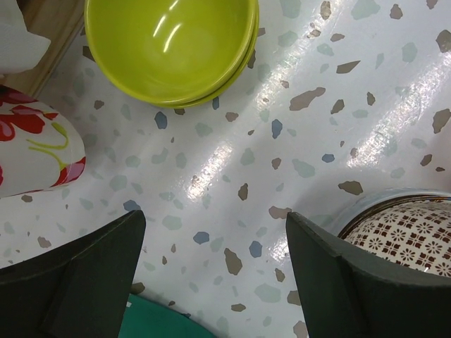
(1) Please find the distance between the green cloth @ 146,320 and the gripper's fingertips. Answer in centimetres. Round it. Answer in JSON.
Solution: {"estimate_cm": 17}
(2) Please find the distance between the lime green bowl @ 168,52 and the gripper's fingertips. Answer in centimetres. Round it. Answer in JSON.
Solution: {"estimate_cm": 14}
